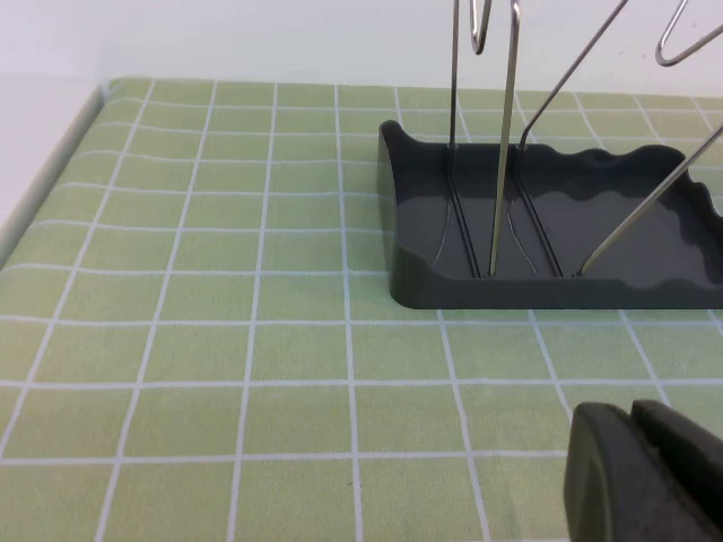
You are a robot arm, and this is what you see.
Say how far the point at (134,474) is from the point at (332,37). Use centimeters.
40.3 cm

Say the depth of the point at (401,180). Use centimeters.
47.7 cm

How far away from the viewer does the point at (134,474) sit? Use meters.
0.286 m

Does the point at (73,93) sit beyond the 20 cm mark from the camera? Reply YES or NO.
YES

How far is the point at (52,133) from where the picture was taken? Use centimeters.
51.4 cm

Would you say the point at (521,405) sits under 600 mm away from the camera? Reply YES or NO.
YES

